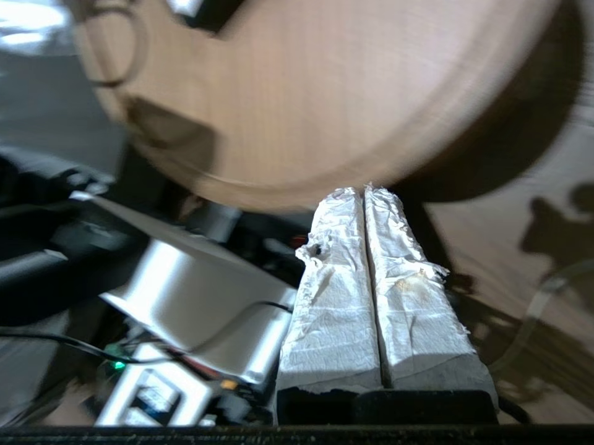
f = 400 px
(1) Which is nearer in depth, pixel (447, 80) or pixel (127, 177)? Reply in plain English.
Solution: Pixel (447, 80).
(2) Give an estimate of the distance between pixel (218, 110) and pixel (462, 379). No need to be exact. Reply in plain English.
Solution: Around 0.28 m.
(3) How far back from the lens is pixel (205, 87)? No need to be exact. Reply in plain English.
Solution: Approximately 0.31 m.
(4) Give me the depth of pixel (218, 110). No need to be exact. Reply in plain English.
Solution: Somewhere near 0.31 m.
(5) Which is nearer to us in this shot, pixel (462, 379) or pixel (224, 175)? Reply in plain English.
Solution: That's pixel (462, 379).
